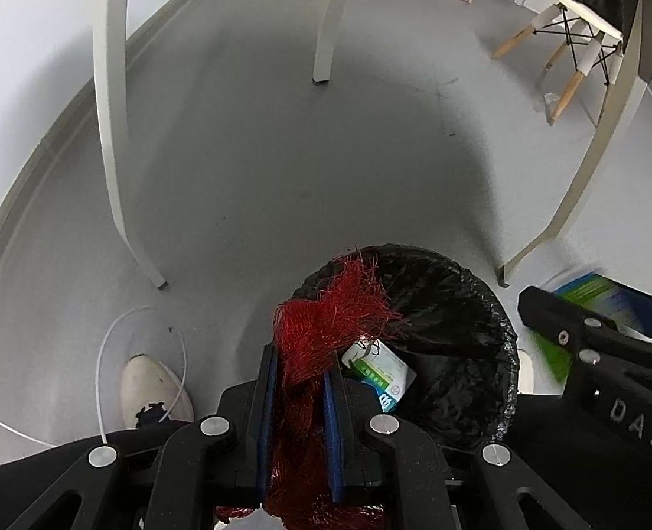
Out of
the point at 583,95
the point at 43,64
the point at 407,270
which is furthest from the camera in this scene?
the point at 583,95

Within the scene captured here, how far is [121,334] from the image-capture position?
537mm

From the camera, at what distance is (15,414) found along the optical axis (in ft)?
1.418

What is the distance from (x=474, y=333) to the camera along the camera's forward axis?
0.384m

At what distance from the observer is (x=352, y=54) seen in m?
0.959

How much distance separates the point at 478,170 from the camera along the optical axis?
810 mm

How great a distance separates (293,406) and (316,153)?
28.25 inches

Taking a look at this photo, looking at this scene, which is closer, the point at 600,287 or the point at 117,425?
the point at 600,287

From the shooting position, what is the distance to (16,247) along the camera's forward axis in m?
0.567

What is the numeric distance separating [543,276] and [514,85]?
0.763 meters

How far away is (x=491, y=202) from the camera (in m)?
0.769

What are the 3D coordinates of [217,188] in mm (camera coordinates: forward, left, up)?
(686, 212, 153)

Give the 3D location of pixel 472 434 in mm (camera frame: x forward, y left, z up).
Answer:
(330, -157, -176)

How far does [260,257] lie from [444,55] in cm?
97.0

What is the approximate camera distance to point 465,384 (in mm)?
405

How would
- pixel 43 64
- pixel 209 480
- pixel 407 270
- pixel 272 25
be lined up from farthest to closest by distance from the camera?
pixel 272 25
pixel 43 64
pixel 407 270
pixel 209 480

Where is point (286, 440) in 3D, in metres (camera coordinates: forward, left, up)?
(0.092, 0.010, -0.049)

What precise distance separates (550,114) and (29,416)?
1.585 meters

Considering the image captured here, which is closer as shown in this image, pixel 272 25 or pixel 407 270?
pixel 407 270

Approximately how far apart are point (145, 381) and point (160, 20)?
1152 mm

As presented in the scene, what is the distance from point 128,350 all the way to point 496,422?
54.5 cm

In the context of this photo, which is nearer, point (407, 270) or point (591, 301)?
point (591, 301)

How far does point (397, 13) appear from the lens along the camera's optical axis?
1160 millimetres
